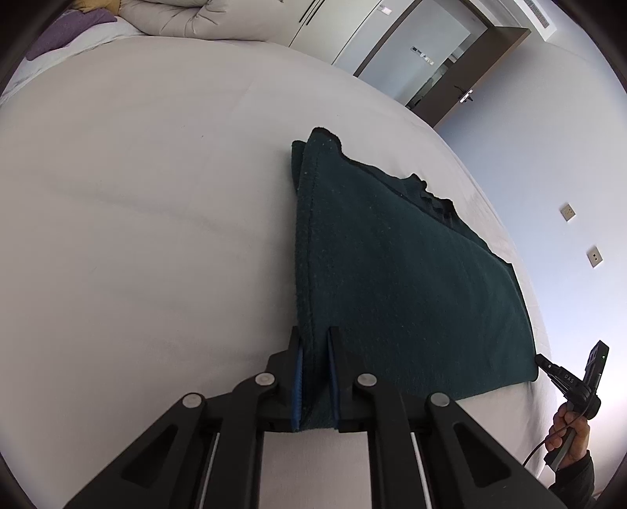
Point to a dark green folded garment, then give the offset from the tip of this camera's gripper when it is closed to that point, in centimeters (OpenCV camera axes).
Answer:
(400, 282), offset (6.1, -2.7, 3.0)

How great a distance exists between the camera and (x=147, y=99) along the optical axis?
6.70 inches

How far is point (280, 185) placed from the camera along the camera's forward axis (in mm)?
181

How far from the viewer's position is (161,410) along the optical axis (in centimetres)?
7.3

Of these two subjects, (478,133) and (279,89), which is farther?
(478,133)

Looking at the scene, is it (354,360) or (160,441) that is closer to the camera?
(160,441)

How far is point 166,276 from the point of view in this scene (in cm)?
10.6

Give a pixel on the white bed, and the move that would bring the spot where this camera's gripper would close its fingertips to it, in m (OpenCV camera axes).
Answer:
(137,235), offset (-0.097, -0.055, -0.024)

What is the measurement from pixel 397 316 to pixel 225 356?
0.349 ft

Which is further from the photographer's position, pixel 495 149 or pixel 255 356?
pixel 495 149

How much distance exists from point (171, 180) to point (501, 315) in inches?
14.08

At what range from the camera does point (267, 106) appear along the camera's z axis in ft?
0.852

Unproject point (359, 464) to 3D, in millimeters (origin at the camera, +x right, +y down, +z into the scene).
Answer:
(26, 108, 101)

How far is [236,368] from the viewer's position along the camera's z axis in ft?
0.327

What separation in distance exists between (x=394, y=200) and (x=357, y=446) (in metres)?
0.205

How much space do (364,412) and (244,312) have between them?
0.076m

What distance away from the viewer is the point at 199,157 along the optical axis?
0.515 feet

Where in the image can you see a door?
[466,78]

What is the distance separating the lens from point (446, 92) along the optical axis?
1372mm

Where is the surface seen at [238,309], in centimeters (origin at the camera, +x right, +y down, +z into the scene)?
(-3.7, 1.9, 11.6)
